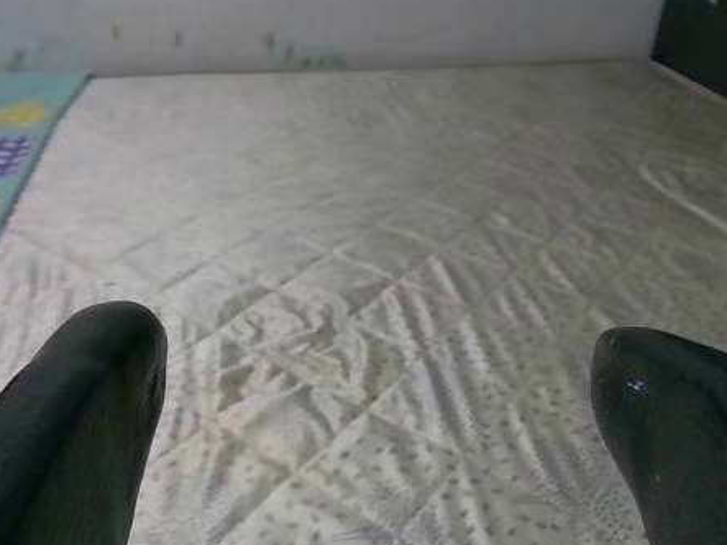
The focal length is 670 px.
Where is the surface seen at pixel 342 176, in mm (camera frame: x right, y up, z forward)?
(-31, 139, 985)

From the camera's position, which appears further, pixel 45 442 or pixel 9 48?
pixel 9 48

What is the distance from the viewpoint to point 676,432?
80mm

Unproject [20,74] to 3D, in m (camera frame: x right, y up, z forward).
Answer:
(-0.666, 0.384, 1.283)

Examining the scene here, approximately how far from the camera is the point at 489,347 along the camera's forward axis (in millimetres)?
672

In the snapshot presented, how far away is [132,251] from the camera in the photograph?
0.798 meters

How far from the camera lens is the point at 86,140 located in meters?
1.060

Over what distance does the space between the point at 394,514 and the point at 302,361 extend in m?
0.191

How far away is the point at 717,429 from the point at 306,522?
0.458 metres

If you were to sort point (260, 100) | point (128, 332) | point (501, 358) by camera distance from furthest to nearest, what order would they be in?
1. point (260, 100)
2. point (501, 358)
3. point (128, 332)

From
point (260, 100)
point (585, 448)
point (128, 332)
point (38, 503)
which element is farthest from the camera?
point (260, 100)

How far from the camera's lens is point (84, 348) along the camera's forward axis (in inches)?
3.16

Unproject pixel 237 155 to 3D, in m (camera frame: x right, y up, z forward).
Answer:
(-0.196, 0.181, 1.037)

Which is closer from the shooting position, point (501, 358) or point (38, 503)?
point (38, 503)

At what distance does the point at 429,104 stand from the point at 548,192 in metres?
0.377

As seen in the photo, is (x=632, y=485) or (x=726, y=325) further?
(x=726, y=325)

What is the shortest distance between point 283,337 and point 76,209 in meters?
0.394

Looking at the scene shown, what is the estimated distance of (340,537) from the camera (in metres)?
0.481

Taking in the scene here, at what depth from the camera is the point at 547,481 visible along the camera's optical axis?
53.2 cm

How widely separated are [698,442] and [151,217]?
0.857 m

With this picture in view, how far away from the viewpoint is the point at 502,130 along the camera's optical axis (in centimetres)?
116.6

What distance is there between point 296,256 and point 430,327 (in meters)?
0.198

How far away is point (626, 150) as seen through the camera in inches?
44.11
